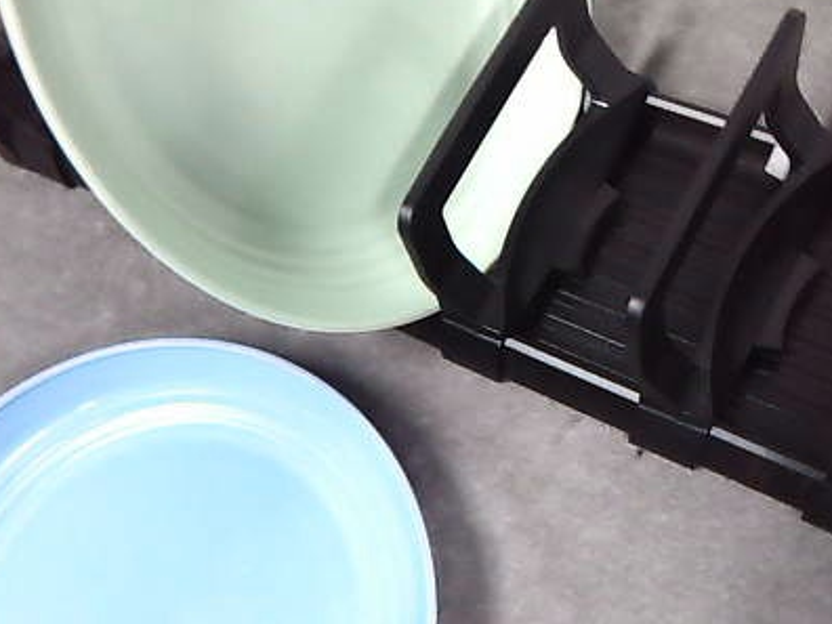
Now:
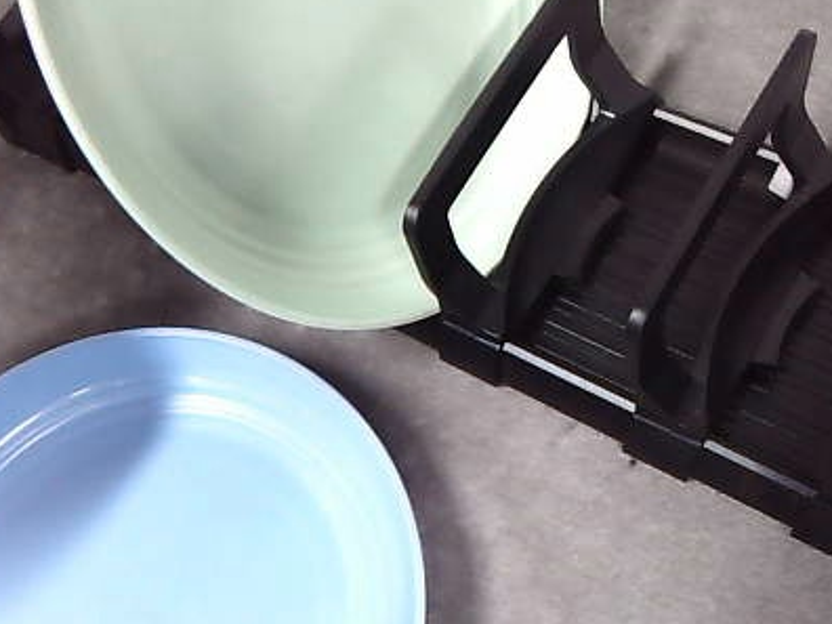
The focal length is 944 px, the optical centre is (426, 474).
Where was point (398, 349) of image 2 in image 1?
[400, 349]
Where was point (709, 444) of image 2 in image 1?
[714, 431]
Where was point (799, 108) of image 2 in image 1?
[792, 88]
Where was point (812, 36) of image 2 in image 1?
[800, 16]
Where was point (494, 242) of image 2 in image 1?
[492, 238]
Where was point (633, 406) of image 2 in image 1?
[637, 396]
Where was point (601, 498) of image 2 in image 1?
[609, 490]
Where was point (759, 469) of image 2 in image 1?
[766, 454]
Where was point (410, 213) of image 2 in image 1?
[404, 212]
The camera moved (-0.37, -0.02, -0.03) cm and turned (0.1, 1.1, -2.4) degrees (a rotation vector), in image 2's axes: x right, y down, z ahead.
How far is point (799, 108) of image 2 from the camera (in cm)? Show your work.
Match in image 1: (792, 88)
Lens distortion: small
Corrected for the turn = (792, 88) rotated by (-0.1, -1.1, 2.4) degrees = (787, 108)
Parallax in x = 787 − 799 = -12 px
Pixels from centre = 787 − 426 = 361 px
Depth = (focal length × move right − pixels from centre × move ahead) ÷ parallax = (944 × (-0.37) − 361 × (-0.03)) ÷ (-12) = (-349.28 − (-10.83)) ÷ (-12) = -338.45 ÷ (-12) = 28.2 cm
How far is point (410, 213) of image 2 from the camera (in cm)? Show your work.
Match in image 1: (404, 212)
Lens distortion: small
Corrected for the turn = (404, 212) rotated by (-0.1, -1.1, 2.4) degrees = (397, 213)
Parallax in x = 397 − 410 = -13 px
Pixels from centre = 397 − 426 = -29 px
Depth = (focal length × move right − pixels from centre × move ahead) ÷ parallax = (944 × (-0.37) − (-29) × (-0.03)) ÷ (-13) = (-349.28 − 0.87) ÷ (-13) = -350.15 ÷ (-13) = 26.9 cm
